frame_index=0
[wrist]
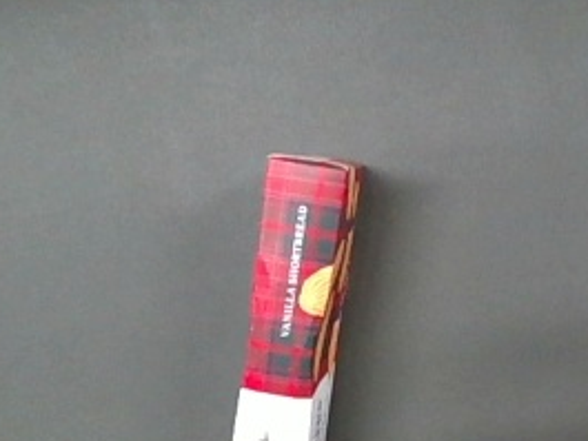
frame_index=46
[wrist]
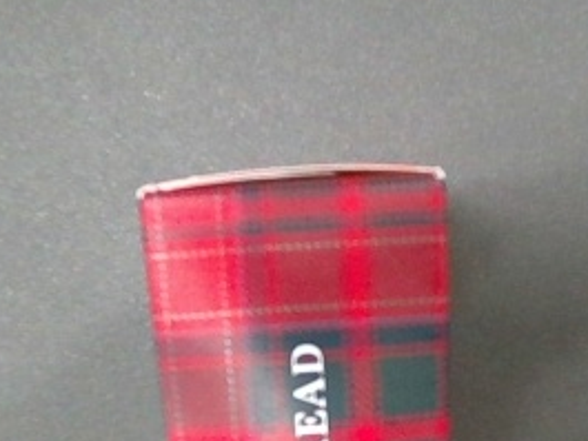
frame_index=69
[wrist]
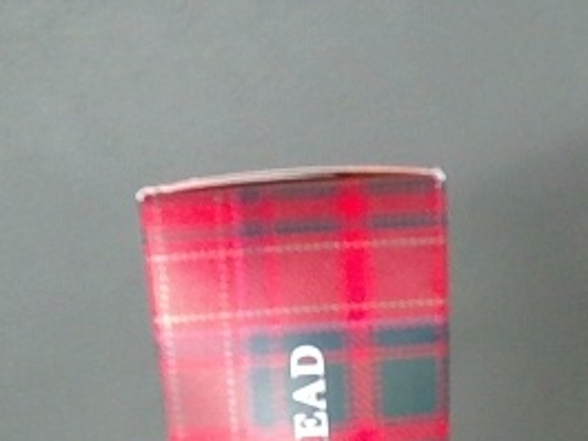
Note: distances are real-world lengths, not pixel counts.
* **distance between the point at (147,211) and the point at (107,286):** 450 millimeters
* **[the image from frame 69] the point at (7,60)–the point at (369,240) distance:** 462 millimeters
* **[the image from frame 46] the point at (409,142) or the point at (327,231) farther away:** the point at (409,142)
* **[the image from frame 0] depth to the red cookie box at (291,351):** 440 millimeters
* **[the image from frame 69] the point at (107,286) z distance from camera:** 553 millimeters
